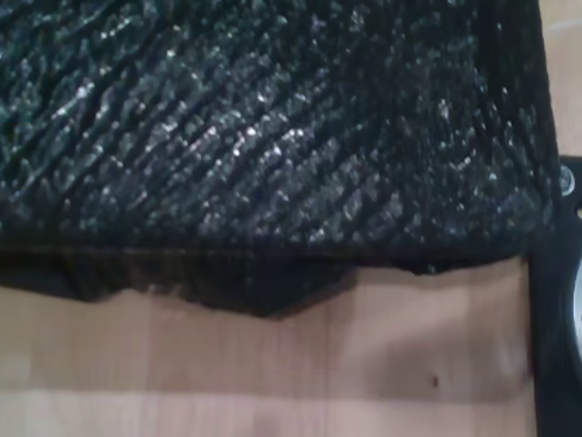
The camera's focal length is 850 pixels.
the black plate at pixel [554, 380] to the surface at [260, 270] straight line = 124 millimetres
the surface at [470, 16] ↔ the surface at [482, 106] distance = 33 millimetres
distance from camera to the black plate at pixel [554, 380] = 326 millimetres
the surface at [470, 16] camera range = 277 millimetres
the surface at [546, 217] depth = 255 millimetres
